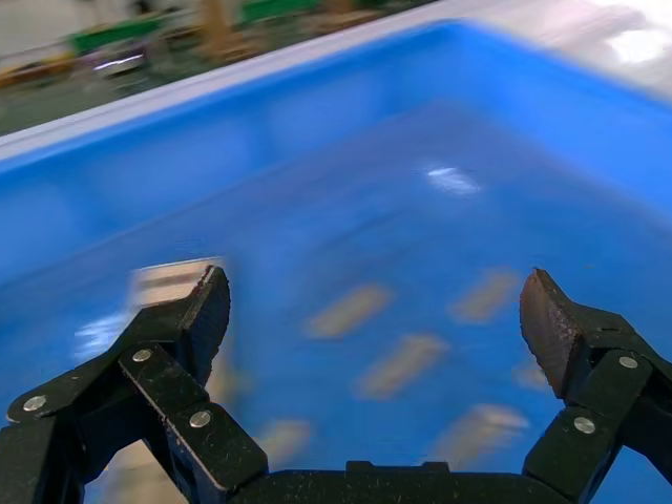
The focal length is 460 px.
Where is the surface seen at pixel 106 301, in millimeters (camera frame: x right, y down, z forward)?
(-142, 31, 287)

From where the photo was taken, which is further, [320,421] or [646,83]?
[646,83]

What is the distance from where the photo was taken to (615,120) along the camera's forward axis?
0.317 m

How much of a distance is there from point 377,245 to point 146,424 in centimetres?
22.2

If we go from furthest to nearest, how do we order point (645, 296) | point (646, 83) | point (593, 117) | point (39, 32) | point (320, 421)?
1. point (39, 32)
2. point (646, 83)
3. point (593, 117)
4. point (645, 296)
5. point (320, 421)

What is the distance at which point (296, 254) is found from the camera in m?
0.310

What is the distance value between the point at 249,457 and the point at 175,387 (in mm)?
27

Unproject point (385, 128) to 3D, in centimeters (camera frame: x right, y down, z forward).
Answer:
(4.5, -11.0, 40.7)

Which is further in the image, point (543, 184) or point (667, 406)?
point (543, 184)

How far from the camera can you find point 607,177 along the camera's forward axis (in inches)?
13.43

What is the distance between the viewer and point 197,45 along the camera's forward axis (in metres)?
2.426

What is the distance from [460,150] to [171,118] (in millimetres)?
235

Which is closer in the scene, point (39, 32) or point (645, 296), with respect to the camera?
point (645, 296)

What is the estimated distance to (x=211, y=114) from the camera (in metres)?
0.315

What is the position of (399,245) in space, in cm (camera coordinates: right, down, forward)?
(4.4, -0.5, 31.3)

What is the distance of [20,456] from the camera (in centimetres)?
7.9

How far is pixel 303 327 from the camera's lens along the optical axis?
26.7 centimetres

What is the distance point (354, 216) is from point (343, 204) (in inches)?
0.67

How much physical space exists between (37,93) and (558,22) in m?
2.375

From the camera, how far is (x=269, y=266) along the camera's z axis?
30.3cm

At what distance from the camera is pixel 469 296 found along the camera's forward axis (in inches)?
10.94

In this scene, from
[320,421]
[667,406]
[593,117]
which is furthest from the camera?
[593,117]

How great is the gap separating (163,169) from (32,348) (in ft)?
0.440
